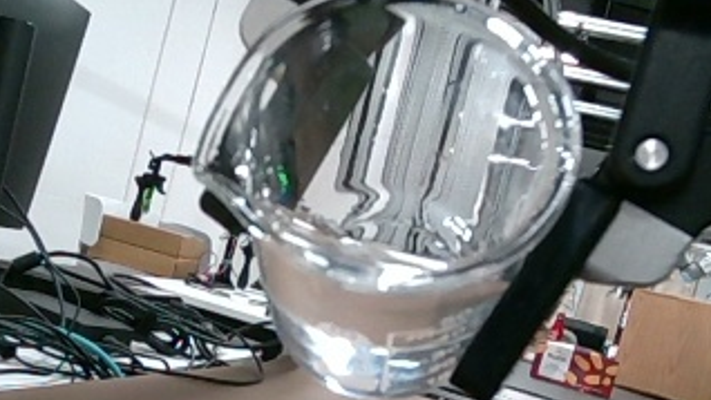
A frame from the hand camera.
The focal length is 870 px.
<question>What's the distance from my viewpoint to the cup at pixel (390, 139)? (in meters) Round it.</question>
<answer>0.20 meters.</answer>
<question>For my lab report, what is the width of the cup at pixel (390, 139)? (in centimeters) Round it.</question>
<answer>8 centimeters.</answer>
